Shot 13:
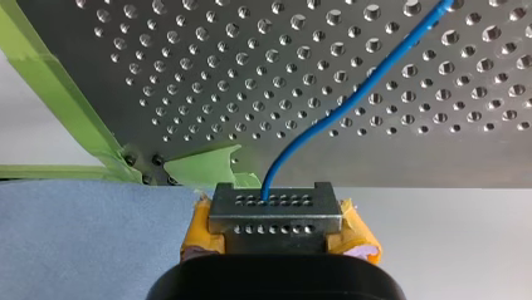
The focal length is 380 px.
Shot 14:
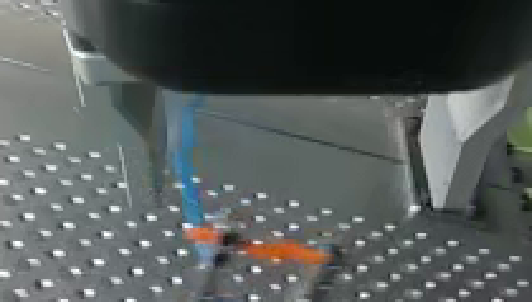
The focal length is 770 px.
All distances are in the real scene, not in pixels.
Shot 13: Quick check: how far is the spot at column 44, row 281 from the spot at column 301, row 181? 448 mm.
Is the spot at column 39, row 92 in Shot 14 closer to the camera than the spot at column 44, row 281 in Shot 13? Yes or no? Yes.
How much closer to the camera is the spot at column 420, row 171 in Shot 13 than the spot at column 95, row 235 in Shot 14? 91 mm.
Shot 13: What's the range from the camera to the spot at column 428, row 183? 307 mm.
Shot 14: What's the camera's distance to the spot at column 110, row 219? 401 mm.
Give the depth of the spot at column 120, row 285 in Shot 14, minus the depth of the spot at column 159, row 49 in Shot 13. 114 mm.
